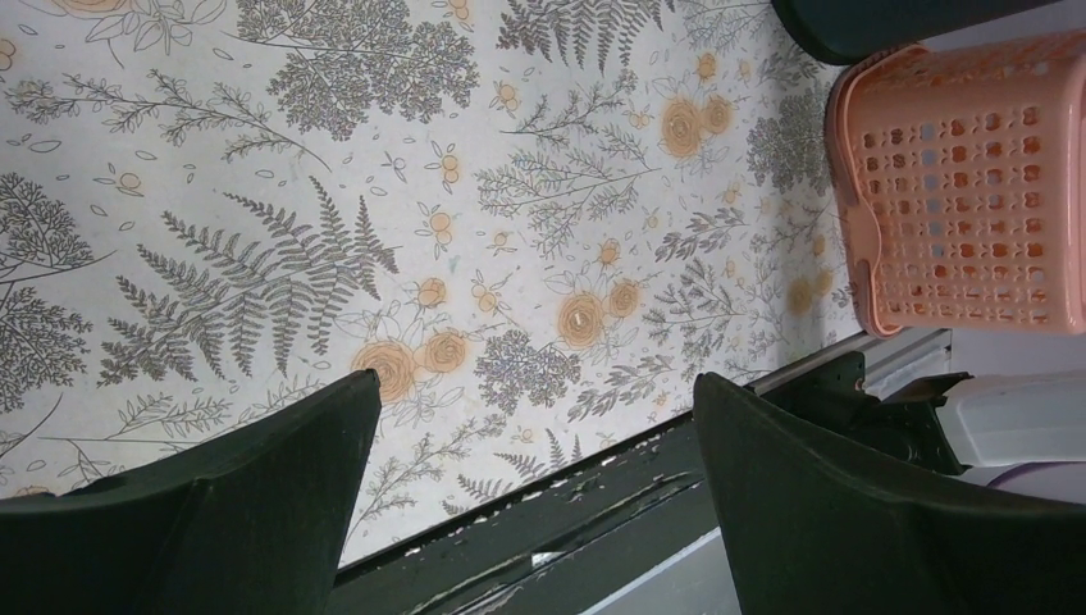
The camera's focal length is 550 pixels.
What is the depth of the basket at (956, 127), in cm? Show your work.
Real size ≈ 24.9 cm
Edge pixels: (955, 50), (960, 325)
Size in the image = sqrt((960 - 955)^2 + (325 - 50)^2) = 275 px
Distance from the camera = focal length * real size / size in the image = 550 * 24.9 / 275 = 49.8 cm
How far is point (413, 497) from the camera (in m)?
0.36
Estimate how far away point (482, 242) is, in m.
0.36
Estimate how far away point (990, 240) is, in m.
0.47
